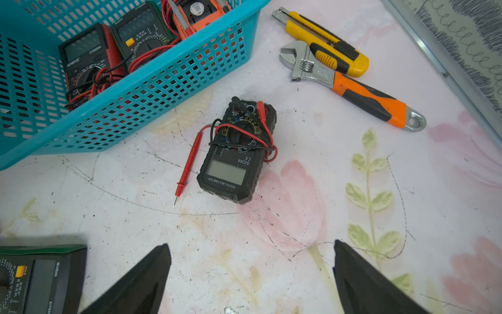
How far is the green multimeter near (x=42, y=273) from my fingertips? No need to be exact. ~31 cm
